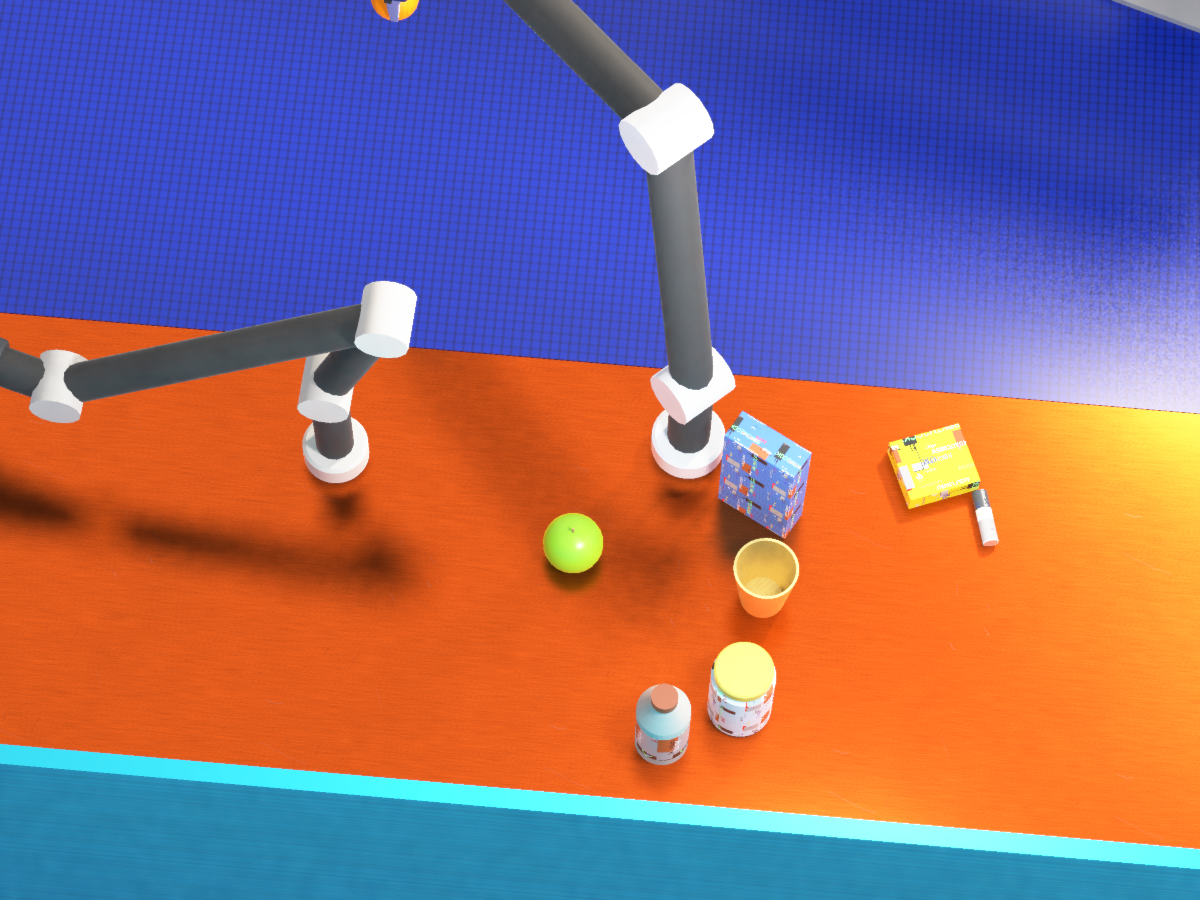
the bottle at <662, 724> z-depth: 3.89 meters
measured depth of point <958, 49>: 5.15 meters
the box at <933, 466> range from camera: 4.12 meters
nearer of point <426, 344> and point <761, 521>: point <761, 521>
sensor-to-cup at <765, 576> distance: 4.08 meters
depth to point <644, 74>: 3.60 meters
